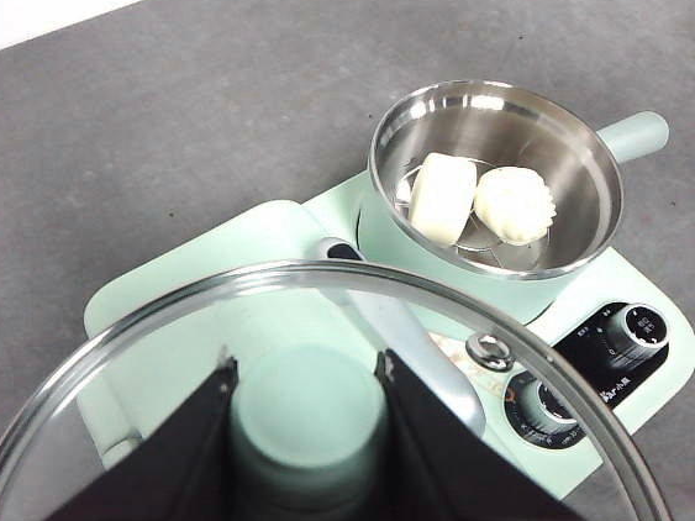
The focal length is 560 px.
> Is the ridged shell bun at column 514, row 204 more than 1.2 inches wide from edge to edge? Return a boolean.
true
> In camera-relative terms, what left/right, up/down and forward/back movement carries the ridged shell bun at column 514, row 204 to the position of the smooth pillow bun at column 441, row 196? Roughly is fine.
left 2 inches, up 0 inches, forward 0 inches
